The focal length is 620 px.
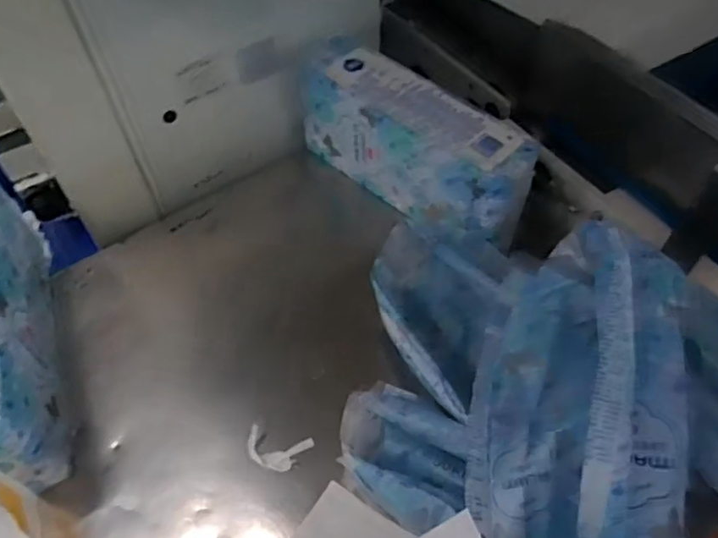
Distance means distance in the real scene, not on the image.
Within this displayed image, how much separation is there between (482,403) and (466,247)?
0.696 ft

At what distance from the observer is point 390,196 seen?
85.6cm

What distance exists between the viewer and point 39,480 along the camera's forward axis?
0.64m

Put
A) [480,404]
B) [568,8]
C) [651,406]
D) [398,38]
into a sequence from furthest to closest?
[398,38] → [568,8] → [480,404] → [651,406]

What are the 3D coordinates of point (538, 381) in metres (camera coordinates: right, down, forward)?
(0.175, 0.111, 0.602)

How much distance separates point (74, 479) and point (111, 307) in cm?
26.3

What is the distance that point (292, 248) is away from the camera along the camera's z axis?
1002mm

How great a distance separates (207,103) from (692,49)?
0.69m

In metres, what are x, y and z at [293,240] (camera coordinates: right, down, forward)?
(-0.106, -0.046, 0.998)

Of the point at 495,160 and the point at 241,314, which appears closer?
the point at 495,160

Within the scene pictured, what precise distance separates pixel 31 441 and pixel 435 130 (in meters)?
0.54

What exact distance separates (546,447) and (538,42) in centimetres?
51.2

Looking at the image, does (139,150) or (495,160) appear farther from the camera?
(139,150)

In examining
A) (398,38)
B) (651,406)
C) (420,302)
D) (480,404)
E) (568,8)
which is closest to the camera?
(651,406)

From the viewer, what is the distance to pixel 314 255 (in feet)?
3.25

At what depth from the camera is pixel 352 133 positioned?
822 mm

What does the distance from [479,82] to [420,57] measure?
12.7cm

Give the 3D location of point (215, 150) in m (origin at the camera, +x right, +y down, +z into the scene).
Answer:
(-0.205, -0.170, 0.883)

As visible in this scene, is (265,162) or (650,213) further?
(265,162)

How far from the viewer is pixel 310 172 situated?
37.64 inches

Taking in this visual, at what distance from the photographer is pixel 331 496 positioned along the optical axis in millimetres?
650

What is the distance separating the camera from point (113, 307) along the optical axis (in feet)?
2.88

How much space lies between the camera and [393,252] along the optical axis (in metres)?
0.73
